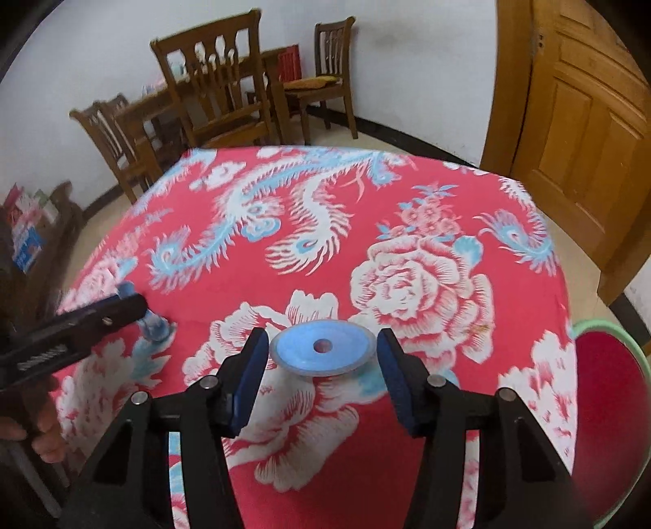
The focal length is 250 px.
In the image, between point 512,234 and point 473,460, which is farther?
point 512,234

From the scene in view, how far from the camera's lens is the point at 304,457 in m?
0.11

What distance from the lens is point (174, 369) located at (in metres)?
0.15

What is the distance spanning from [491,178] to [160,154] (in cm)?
138.7

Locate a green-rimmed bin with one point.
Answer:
(590, 326)

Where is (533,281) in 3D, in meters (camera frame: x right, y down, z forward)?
(0.180, 0.010, 0.159)

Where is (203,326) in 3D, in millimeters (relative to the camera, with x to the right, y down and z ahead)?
(-91, 43, 171)

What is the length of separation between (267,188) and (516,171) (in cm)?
144.9

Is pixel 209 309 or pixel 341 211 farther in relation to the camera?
pixel 341 211

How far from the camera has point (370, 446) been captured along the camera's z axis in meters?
0.11

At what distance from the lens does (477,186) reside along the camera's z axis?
24.9cm

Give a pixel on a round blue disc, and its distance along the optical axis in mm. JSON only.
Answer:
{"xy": [324, 352], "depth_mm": 147}

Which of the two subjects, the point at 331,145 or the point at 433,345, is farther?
the point at 331,145

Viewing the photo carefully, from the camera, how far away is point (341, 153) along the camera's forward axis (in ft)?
1.03

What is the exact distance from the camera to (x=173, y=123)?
4.910 ft

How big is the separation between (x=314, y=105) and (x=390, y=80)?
87.2 cm

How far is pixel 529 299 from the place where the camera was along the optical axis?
15.0 centimetres

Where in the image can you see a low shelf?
(55, 234)

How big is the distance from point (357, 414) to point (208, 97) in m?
1.08

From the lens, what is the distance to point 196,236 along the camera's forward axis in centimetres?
23.9
